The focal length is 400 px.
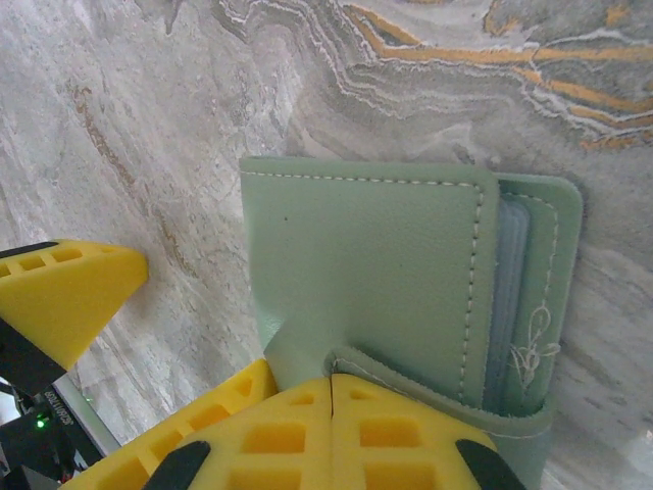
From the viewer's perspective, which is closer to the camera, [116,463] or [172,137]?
[116,463]

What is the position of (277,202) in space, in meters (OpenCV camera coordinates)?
(-0.013, -0.011, 0.100)

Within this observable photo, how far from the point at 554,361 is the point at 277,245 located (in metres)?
0.068

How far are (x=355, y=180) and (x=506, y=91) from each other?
34mm

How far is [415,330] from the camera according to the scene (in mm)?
84

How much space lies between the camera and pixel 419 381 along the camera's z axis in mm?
86

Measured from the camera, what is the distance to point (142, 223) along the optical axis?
0.583ft

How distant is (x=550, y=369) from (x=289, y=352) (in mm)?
64

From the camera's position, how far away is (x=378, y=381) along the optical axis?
8.8cm

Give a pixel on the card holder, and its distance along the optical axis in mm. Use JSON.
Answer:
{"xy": [367, 265], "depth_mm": 88}

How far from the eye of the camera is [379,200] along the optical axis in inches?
3.24

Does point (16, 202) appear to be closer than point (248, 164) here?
No

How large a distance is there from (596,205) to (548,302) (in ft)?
0.064

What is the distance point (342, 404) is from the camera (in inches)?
2.97

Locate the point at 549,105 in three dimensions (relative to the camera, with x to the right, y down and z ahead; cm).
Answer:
(4.0, -2.5, 7.2)

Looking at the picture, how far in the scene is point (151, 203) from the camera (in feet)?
0.554

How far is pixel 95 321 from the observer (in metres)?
0.178

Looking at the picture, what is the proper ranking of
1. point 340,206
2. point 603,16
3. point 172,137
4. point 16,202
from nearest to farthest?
point 603,16 < point 340,206 < point 172,137 < point 16,202
